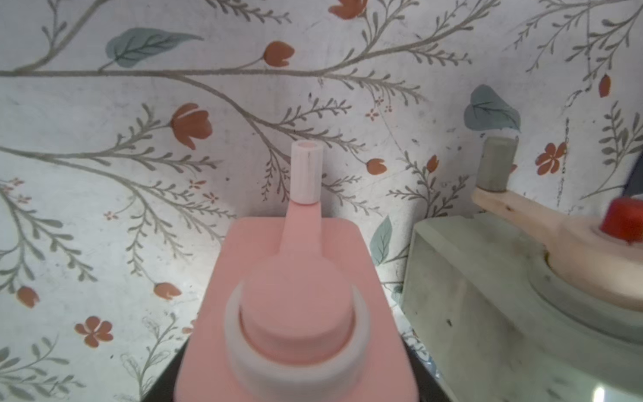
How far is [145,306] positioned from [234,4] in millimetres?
130

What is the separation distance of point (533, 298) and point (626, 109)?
12.0 centimetres

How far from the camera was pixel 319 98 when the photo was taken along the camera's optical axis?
0.374 ft

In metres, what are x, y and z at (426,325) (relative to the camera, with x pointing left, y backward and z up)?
(-0.046, -0.137, -0.052)

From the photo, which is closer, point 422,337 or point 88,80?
point 88,80

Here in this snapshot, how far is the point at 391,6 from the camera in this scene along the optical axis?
0.106 meters

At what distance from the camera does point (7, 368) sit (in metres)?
0.134

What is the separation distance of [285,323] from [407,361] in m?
0.032

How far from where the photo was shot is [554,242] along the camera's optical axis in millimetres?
95

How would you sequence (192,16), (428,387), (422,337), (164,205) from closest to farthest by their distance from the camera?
(428,387), (192,16), (164,205), (422,337)

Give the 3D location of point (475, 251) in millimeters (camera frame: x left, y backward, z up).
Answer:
(-59, -117, -18)

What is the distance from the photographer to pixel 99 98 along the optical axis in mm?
98

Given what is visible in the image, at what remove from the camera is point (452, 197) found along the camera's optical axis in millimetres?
147

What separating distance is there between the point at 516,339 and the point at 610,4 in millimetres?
136

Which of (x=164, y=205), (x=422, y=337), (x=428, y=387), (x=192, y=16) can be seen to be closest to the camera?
(x=428, y=387)

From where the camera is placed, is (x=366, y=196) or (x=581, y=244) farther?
(x=366, y=196)

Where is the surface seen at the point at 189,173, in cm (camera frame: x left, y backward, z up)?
(5.5, -11.5, 1.1)

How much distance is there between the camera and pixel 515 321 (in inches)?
3.48

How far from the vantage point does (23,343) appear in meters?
0.130

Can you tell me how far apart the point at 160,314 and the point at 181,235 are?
0.044m

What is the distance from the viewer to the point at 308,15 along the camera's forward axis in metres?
0.102

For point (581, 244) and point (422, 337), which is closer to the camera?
point (581, 244)

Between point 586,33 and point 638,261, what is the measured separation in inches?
3.93
